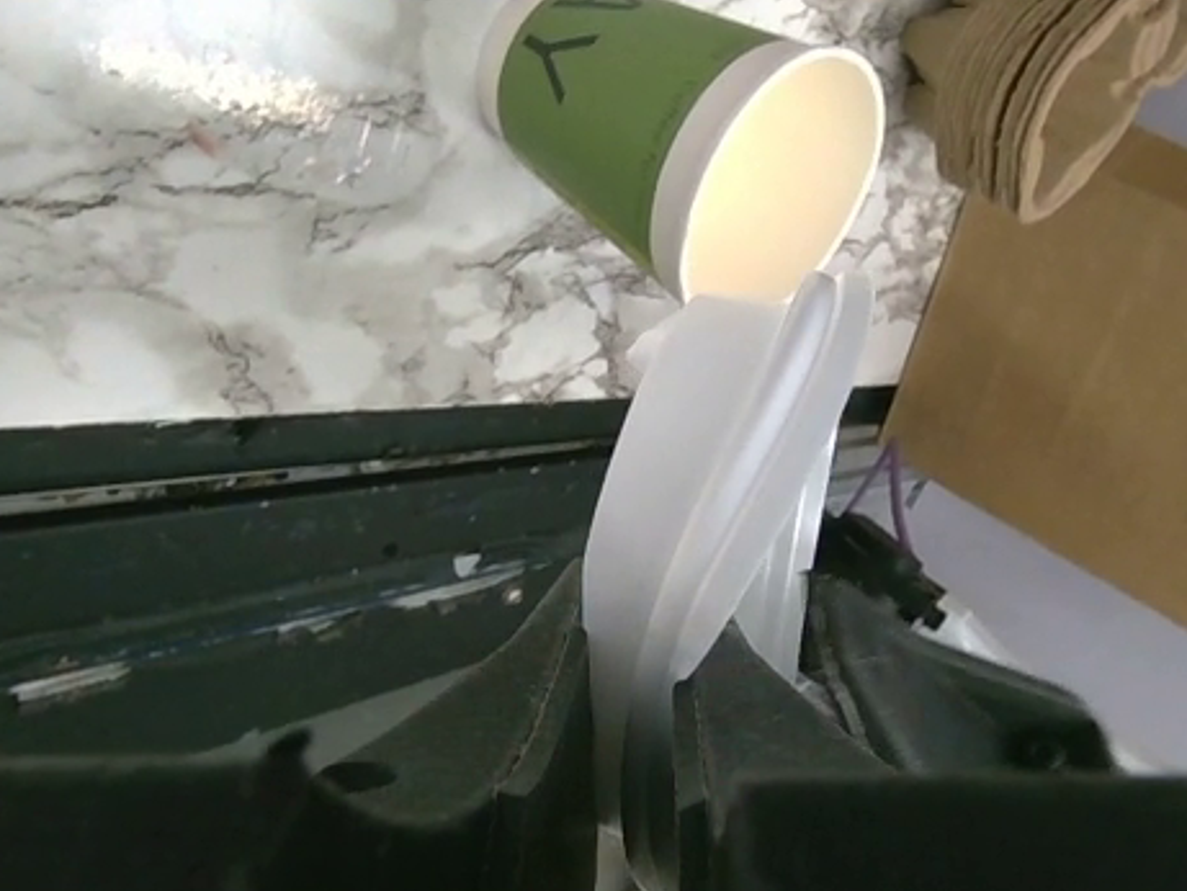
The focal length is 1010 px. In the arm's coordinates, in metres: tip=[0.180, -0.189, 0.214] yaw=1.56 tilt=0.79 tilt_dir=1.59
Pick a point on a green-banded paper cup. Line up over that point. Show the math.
Green-banded paper cup: pixel (714, 140)
Where the gripper would land: (65, 88)
Offset right in the image ≈ 0.114 m
Offset up in the image ≈ -0.019 m
Image right, in the arm's axes = (cos(yaw), sin(yaw)) = (cos(1.56), sin(1.56)) = (0.011, 1.000)
Image up, in the arm's axes = (-sin(yaw), cos(yaw)) = (-1.000, 0.011)
Move = offset right * image right + offset up * image up = 0.114 * (0.011, 1.000) + (-0.019) * (-1.000, 0.011) = (0.020, 0.114) m
Goal = tip + move = (0.180, -0.189) + (0.020, 0.114) = (0.200, -0.075) m
Length of the move = sqrt(0.020^2 + 0.114^2) = 0.116 m
Lined up to begin with (within 0.02 m)? 0.116 >= 0.02, so no
